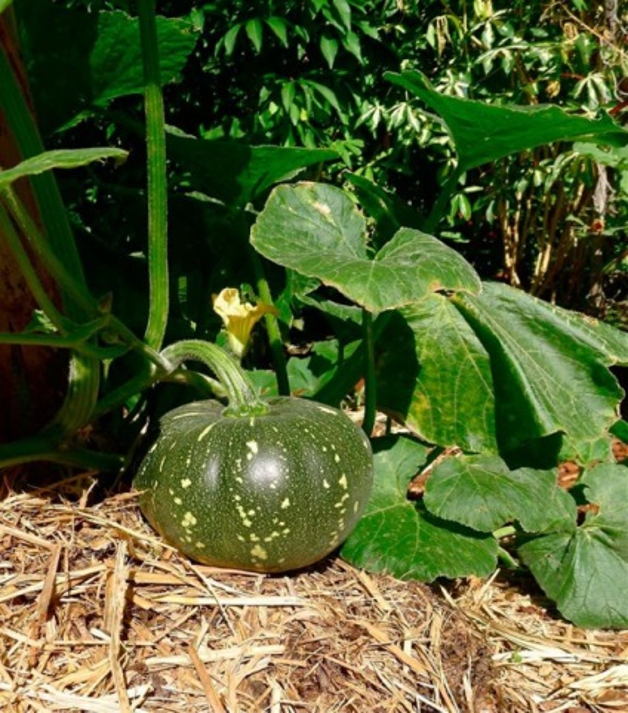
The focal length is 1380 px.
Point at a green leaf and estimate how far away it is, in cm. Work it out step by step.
Location: (344, 249)
Edges: (258, 216), (474, 290)
Size in pixels = √((474 − 258)² + (290 − 216)²) = 228 px
True size ≈ 18.9 cm
Distance = focal length × true size / size in pixels = 1380 × 18.9 / 228 = 114.4 cm
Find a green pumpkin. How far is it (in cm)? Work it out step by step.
Location: (256, 482)
Edges: (135, 485), (372, 477)
Size in pixels = √((372 − 135)² + (485 − 477)²) = 237 px
True size ≈ 19.0 cm
Distance = focal length × true size / size in pixels = 1380 × 19.0 / 237 = 110.6 cm
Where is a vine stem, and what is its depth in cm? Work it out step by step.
Location: (271, 326)
Edges: (252, 247), (286, 395)
Size in pixels = √((286 − 252)² + (395 − 247)²) = 152 px
True size ≈ 14.5 cm
Distance = focal length × true size / size in pixels = 1380 × 14.5 / 152 = 131.6 cm
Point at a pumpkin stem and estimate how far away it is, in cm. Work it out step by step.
Location: (222, 372)
Edges: (175, 342), (265, 411)
Size in pixels = √((265 − 175)² + (411 − 342)²) = 113 px
True size ≈ 9.5 cm
Distance = focal length × true size / size in pixels = 1380 × 9.5 / 113 = 116.0 cm
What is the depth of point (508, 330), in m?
1.275
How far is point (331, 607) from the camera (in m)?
1.112
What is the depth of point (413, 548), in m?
1.201
